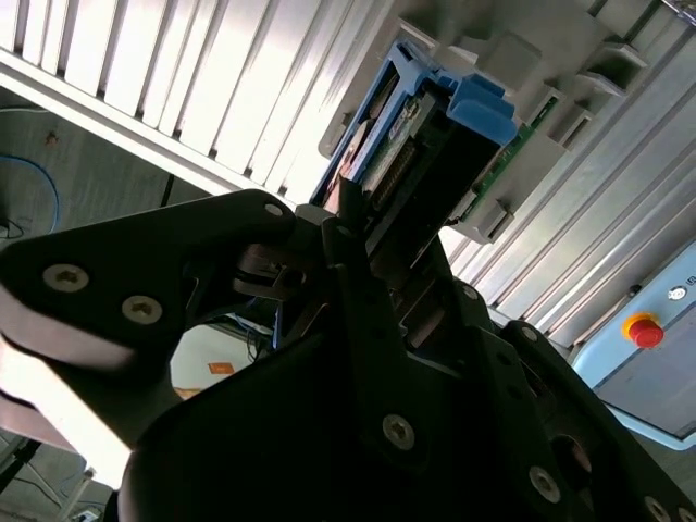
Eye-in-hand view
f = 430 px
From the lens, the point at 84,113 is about 0.429 m away.
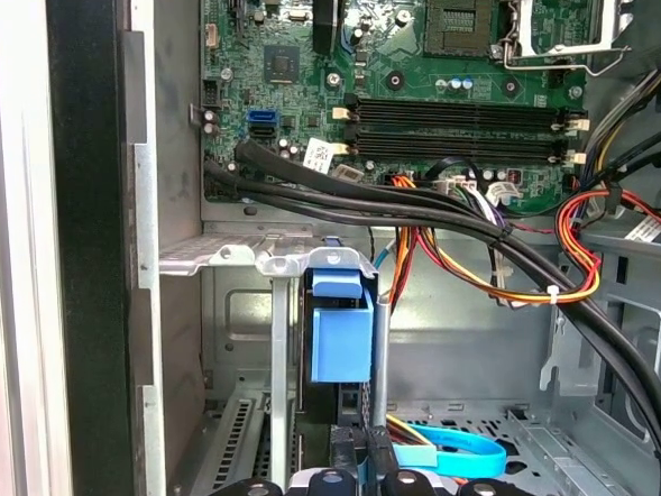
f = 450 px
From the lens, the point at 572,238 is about 0.259 m away.
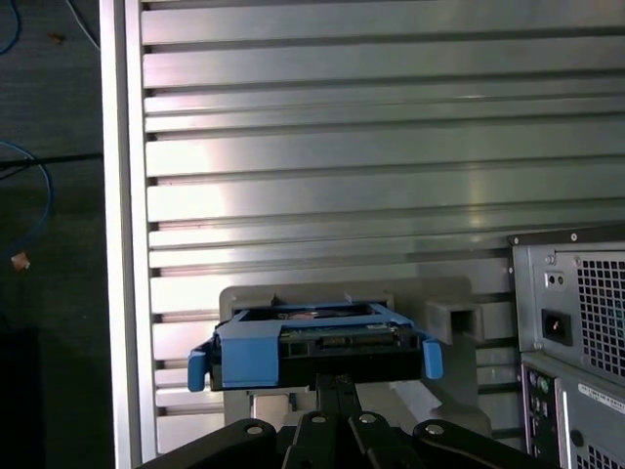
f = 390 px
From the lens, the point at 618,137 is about 0.349 m away.
